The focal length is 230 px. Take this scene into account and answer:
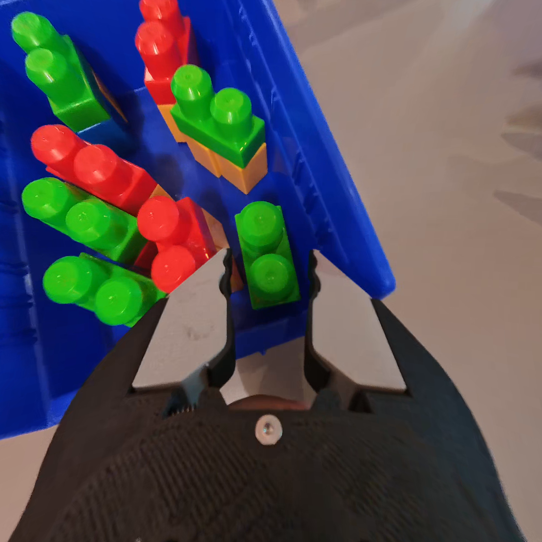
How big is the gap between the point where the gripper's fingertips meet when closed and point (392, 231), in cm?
12.6

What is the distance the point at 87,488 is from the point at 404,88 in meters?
0.342

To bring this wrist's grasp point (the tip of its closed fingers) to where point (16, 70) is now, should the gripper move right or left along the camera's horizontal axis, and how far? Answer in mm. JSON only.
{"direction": "left", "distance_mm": 216}

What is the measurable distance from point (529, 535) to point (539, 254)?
21.6 centimetres

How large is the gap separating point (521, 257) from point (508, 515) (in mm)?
244

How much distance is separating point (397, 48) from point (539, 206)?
0.694ft

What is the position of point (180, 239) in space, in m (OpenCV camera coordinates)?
(-0.056, -0.019, 0.140)

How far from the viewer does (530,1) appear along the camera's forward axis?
247mm

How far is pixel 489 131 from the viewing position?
222 millimetres

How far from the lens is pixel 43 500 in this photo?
4.3 centimetres

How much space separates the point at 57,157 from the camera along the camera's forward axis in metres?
0.140

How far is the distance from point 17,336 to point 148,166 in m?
0.168

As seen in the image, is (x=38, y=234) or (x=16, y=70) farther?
(x=16, y=70)

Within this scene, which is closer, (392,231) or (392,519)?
(392,519)

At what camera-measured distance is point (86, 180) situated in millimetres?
138

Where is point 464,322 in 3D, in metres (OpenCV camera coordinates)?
(0.163, 0.044, 0.192)

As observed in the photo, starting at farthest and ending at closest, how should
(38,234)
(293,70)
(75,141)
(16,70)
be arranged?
1. (16,70)
2. (38,234)
3. (75,141)
4. (293,70)

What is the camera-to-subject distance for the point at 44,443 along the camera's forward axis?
184mm

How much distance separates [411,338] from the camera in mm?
76

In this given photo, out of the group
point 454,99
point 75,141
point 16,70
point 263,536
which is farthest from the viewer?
point 454,99

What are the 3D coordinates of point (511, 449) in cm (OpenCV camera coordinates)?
(18.6, 13.8, 17.5)

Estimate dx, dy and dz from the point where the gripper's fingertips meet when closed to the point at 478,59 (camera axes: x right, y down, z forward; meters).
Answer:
(0.215, -0.205, 0.084)

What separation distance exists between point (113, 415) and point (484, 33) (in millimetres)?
433

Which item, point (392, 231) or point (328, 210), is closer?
point (328, 210)

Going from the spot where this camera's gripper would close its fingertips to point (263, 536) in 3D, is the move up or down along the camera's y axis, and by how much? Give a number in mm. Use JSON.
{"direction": "down", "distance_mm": 58}

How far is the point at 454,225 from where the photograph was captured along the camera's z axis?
0.679 feet

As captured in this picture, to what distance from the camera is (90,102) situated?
0.169 meters
